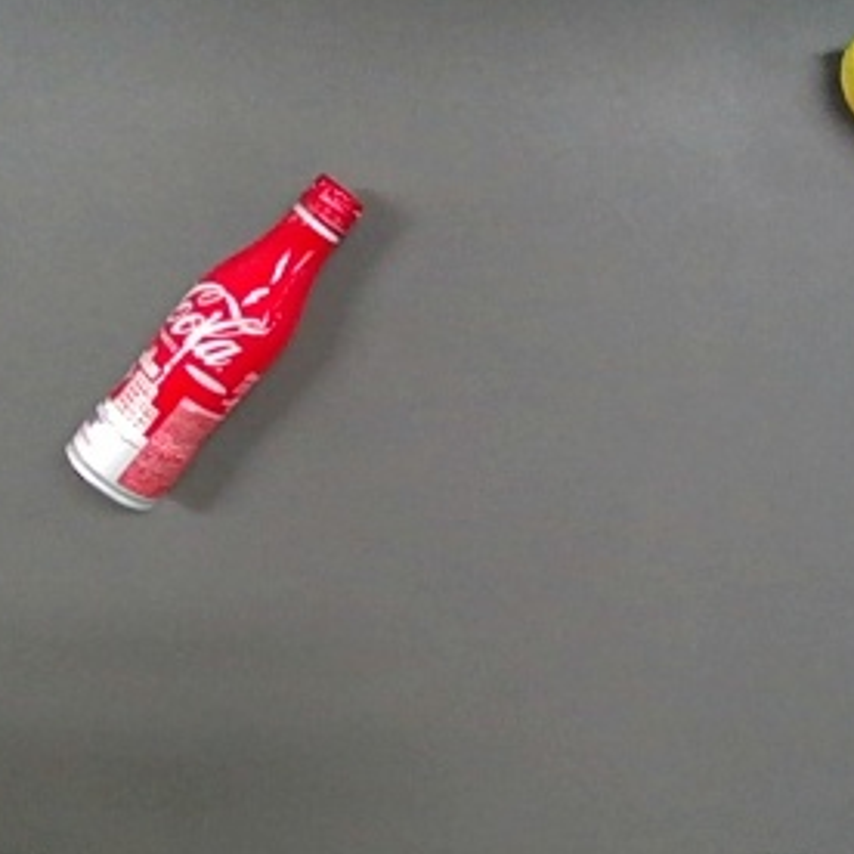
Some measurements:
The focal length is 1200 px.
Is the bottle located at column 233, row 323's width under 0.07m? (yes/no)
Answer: yes
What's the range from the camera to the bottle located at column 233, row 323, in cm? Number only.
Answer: 55.9
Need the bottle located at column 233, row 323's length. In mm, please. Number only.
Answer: 184
